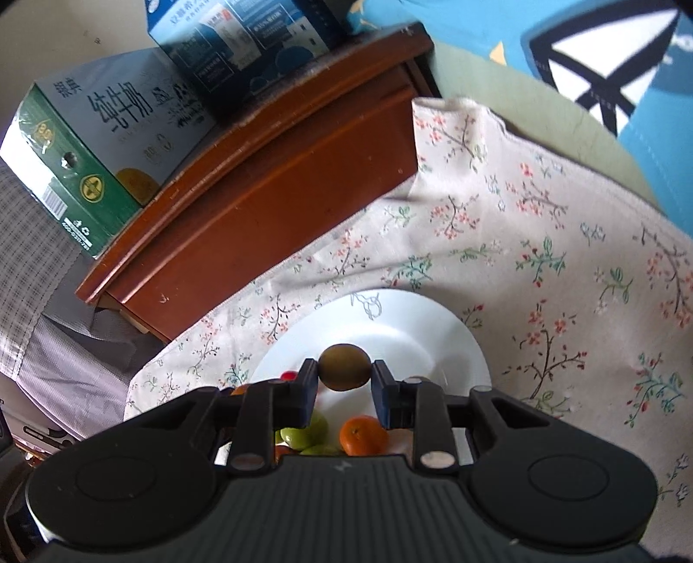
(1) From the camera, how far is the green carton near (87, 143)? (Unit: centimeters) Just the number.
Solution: 21.0
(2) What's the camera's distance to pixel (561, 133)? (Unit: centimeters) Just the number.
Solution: 13.7
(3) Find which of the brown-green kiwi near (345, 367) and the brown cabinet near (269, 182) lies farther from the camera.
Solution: brown cabinet
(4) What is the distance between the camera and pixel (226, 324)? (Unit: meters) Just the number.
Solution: 0.362
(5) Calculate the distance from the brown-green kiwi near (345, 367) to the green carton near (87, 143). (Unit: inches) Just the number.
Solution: 12.1
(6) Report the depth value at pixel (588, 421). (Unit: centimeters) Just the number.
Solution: 13.0
